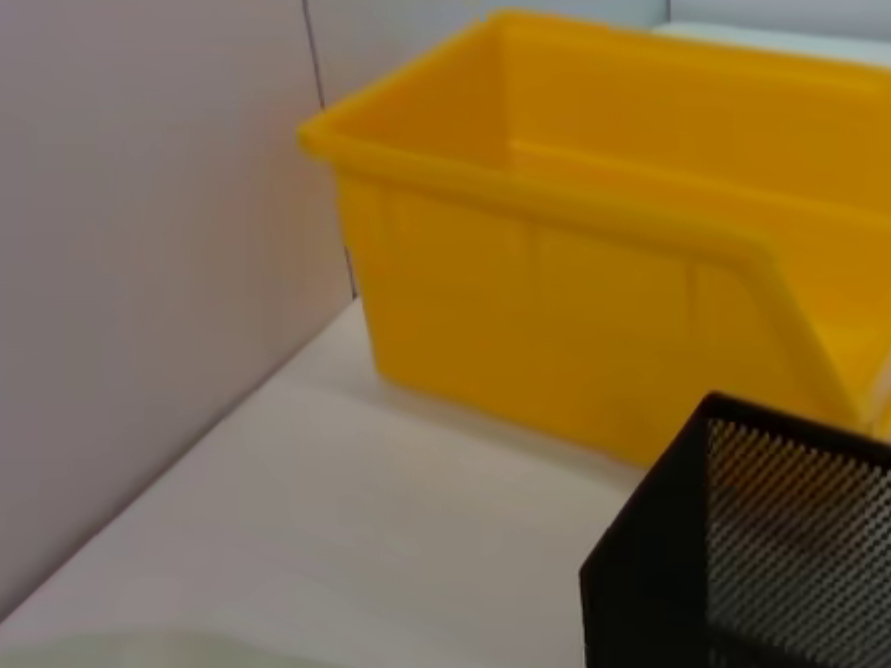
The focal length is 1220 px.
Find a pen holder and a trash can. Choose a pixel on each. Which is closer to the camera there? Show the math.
Pen holder: pixel (795, 573), depth ≈ 33.5 cm
Trash can: pixel (629, 275), depth ≈ 40.9 cm
Comparison: 33.5 < 40.9
Closer: pen holder
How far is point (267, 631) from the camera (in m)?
0.405
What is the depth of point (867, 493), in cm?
30.9
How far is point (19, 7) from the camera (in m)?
0.374
